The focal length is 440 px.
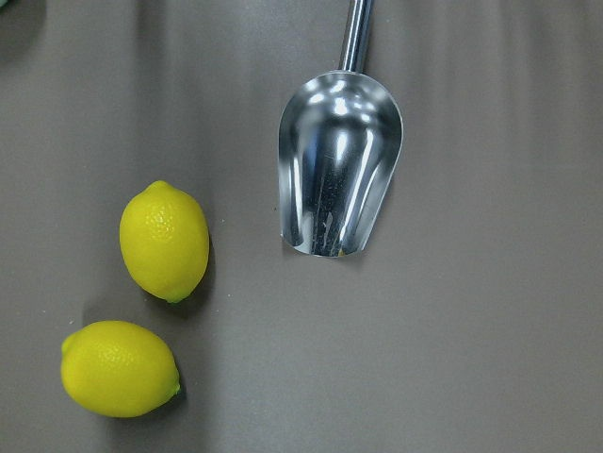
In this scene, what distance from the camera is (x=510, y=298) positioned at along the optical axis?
38.6cm

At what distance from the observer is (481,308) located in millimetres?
385

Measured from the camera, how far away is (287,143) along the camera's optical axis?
0.346 meters

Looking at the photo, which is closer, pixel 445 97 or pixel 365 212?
pixel 365 212

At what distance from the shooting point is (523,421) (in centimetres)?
38.6

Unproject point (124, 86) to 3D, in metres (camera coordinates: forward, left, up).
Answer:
(0.377, 0.154, 0.120)

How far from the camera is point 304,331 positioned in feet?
1.246

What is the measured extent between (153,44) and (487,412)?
0.436 metres

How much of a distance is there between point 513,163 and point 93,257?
1.232 feet

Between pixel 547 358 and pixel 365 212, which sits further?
pixel 547 358

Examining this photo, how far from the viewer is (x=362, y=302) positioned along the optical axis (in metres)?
0.382

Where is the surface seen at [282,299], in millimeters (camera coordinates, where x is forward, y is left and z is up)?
(379, 18, -65)

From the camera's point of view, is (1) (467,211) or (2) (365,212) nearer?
(2) (365,212)

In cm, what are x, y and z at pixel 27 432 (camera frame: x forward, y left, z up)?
(37.2, 23.6, -17.8)

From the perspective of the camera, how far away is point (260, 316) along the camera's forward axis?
0.379 meters

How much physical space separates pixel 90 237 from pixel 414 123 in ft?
0.976

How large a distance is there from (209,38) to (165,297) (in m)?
0.224

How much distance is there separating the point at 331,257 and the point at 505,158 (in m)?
0.177

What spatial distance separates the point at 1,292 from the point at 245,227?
0.707 ft

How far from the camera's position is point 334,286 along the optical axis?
381mm

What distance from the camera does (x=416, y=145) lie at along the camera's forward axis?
38.4 cm
